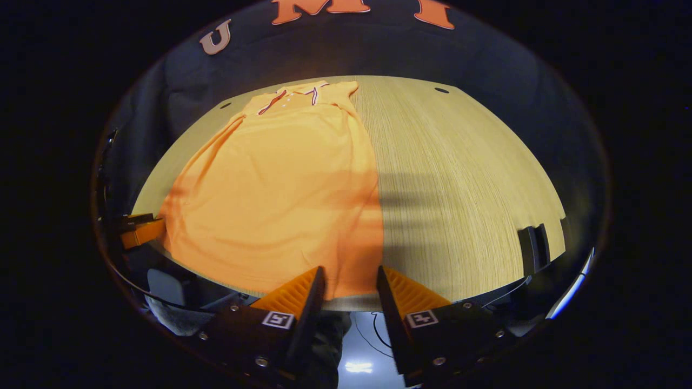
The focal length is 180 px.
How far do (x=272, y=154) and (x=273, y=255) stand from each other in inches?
6.30

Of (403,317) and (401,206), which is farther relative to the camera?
(401,206)

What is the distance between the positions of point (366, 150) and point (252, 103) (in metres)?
0.414

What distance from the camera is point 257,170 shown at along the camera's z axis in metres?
0.211

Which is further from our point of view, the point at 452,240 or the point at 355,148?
the point at 355,148

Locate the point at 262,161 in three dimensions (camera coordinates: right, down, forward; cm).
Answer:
(-12.0, -5.9, 22.0)

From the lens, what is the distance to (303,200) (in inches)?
7.07

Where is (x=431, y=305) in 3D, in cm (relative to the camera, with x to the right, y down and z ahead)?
(4.9, 7.0, 7.4)

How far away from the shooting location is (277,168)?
0.209 meters

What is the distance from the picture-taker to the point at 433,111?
295mm

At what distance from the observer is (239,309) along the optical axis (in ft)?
0.197

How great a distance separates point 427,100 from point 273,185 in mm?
417

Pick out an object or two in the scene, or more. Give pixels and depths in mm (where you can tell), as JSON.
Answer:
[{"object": "black block", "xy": [533, 248]}, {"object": "shirt", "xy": [281, 178], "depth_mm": 199}]

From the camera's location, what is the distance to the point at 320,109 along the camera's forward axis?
0.298 m

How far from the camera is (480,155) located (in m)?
0.210

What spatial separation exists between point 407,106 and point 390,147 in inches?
7.27

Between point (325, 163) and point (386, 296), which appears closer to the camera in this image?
point (386, 296)

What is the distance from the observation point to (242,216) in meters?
0.171
